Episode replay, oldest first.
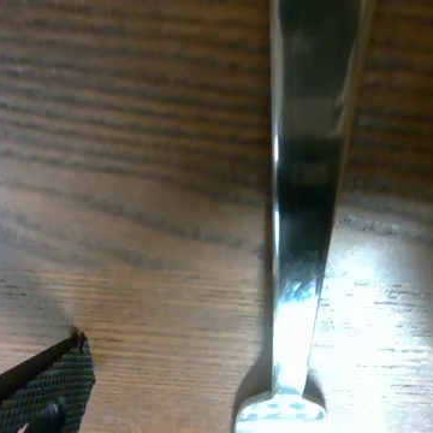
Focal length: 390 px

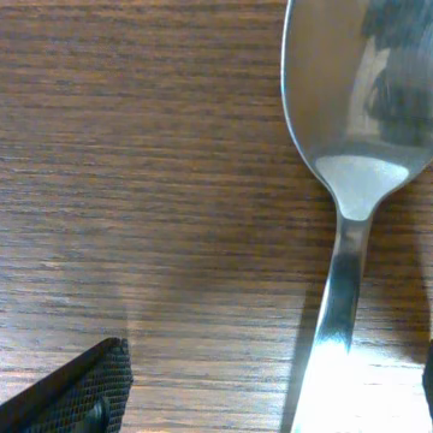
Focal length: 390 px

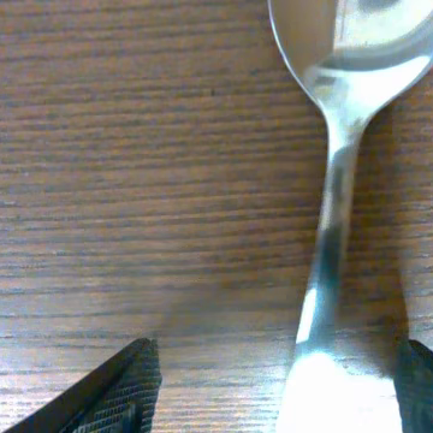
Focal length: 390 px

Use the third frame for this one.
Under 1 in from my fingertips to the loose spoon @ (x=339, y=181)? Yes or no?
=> No.
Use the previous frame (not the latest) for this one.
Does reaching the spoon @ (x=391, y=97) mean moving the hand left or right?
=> It's right for the spoon @ (x=391, y=97).
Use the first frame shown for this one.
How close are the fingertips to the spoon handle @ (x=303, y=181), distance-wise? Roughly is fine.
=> 2 in away.
